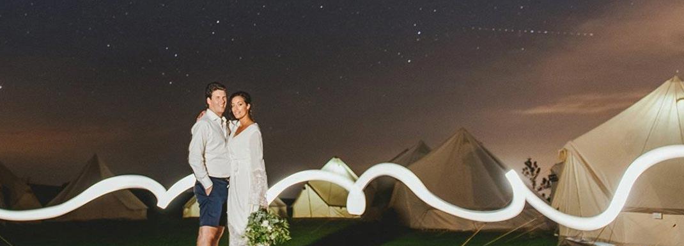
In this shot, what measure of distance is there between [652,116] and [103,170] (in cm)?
2048

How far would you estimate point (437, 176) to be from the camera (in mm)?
21739

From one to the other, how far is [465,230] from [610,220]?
12.8 m

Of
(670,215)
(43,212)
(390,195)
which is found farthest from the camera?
(390,195)

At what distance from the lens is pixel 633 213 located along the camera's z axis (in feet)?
47.8

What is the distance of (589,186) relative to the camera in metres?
15.6

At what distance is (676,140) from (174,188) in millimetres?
10244

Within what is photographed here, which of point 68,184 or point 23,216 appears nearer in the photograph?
point 23,216

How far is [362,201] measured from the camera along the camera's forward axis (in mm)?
8510

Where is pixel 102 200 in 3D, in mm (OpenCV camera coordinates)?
(-8870, 2867, 29245)

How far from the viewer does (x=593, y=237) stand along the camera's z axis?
15.3 m

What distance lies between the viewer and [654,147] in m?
14.9

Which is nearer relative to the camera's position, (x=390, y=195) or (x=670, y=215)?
(x=670, y=215)

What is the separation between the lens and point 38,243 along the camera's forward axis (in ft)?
57.1

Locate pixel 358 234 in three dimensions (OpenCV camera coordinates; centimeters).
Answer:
(36, 265, 1943)

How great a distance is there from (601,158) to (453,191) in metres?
6.32

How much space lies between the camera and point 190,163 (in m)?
8.04

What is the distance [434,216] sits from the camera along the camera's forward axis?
21.7m

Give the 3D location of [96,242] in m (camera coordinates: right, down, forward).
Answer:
(-5.52, 2.69, 17.72)

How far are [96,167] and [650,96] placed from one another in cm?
2066

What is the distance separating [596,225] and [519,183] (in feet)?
2.65

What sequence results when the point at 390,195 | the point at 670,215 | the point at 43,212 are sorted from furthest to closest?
the point at 390,195, the point at 670,215, the point at 43,212

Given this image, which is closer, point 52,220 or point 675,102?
point 675,102
